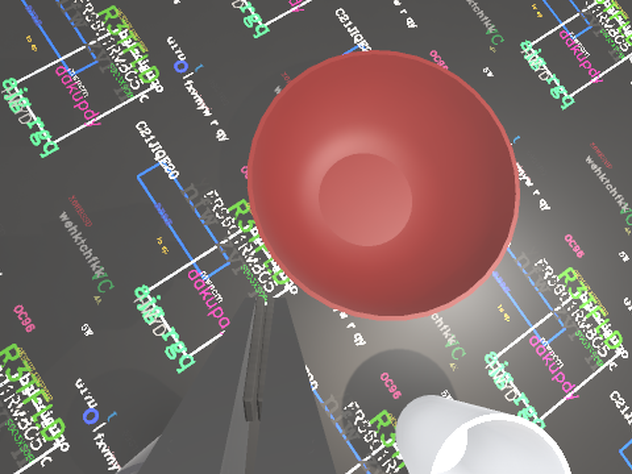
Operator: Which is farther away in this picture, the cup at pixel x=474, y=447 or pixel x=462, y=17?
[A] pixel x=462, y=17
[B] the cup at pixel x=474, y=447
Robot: A
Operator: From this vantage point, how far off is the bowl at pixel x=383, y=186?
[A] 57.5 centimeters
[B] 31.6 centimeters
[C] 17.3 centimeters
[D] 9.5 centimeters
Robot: B
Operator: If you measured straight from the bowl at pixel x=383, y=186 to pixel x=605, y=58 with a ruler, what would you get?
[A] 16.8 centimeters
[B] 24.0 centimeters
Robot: B
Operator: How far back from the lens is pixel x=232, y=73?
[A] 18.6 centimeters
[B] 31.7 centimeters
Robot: B
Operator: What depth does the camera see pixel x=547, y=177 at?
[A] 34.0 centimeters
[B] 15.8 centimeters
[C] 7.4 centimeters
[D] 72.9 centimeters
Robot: A
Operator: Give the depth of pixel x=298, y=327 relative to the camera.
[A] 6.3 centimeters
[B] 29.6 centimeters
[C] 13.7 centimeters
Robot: B
